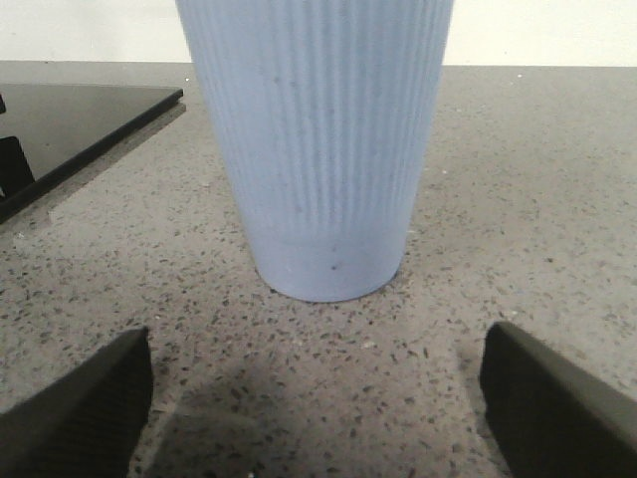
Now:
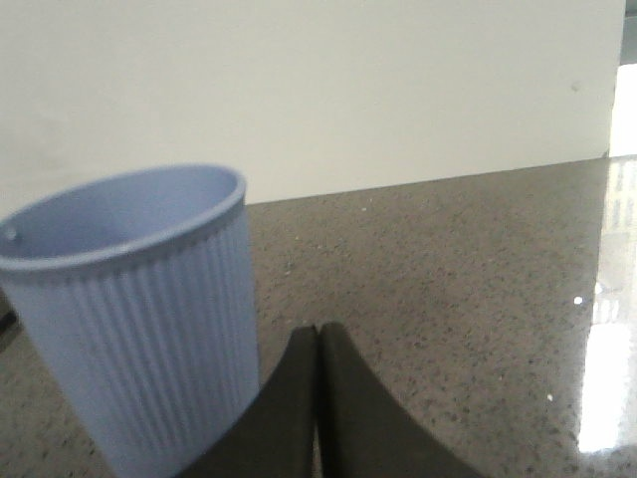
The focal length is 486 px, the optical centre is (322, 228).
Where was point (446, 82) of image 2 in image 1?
out of view
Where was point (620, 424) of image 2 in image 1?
out of view
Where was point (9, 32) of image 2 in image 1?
out of view
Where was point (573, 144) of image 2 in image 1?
out of view
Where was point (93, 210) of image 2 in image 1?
out of view
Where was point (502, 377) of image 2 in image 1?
out of view
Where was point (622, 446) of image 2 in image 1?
out of view
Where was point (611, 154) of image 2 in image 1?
out of view
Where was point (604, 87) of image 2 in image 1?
out of view
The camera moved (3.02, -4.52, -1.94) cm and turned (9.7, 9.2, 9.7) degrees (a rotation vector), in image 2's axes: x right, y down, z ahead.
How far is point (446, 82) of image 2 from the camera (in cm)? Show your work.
In image 1: out of view, so can't triangulate
Estimated depth ~ 42.3 cm
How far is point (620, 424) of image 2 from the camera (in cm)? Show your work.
In image 1: out of view, so can't triangulate
Estimated depth ~ 18.7 cm
